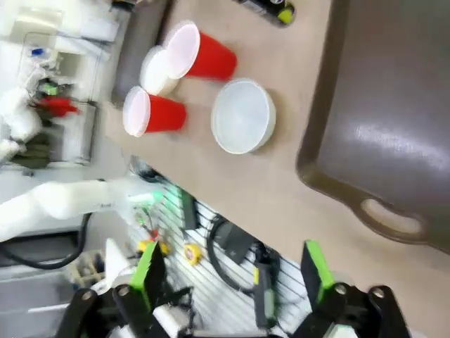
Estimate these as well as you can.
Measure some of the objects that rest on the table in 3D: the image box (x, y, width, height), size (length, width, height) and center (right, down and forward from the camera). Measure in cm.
white bowl: [212, 79, 64, 75], [11.1, 10.8, 4.2], [3.4, -8.1, 40.2] cm

